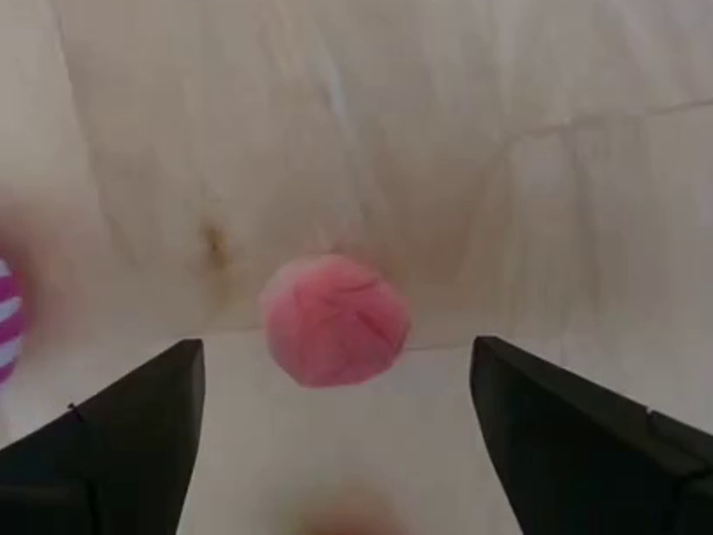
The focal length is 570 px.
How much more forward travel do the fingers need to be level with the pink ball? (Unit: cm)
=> 0.7 centimetres.
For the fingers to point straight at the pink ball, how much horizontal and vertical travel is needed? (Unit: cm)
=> 0.1 centimetres to the left; 0.5 centimetres up.
